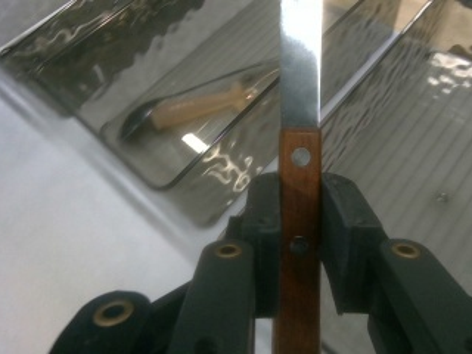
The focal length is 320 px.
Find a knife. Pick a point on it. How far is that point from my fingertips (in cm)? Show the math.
Where the fingertips would meet: at (296, 196), depth ≈ 11.2 cm
Knife: at (295, 322), depth ≈ 8.8 cm
Forward = object depth − fingertip depth = 8.8 − 11.2 = -2.4 cm
Right of the fingertips ≈ -0.2 cm
Down from the fingertips ≈ 3.3 cm
Total distance = √(forward² + right² + down²) = √((-2.4)² + (-0.2)² + 3.3²) = 4.1 cm
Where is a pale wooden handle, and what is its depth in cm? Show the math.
Position in the image: (173, 112)
Edges: (151, 118), (243, 94)
Apparent span = √((243 − 151)² + (118 − 94)²) = 95 px
Actual span ≈ 8.2 cm
Depth = focal length × actual span ÷ apparent span = 320 × 8.2 ÷ 95 = 27.6 cm
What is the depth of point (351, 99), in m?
0.191
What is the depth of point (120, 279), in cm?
23.1
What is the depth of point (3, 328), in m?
0.226
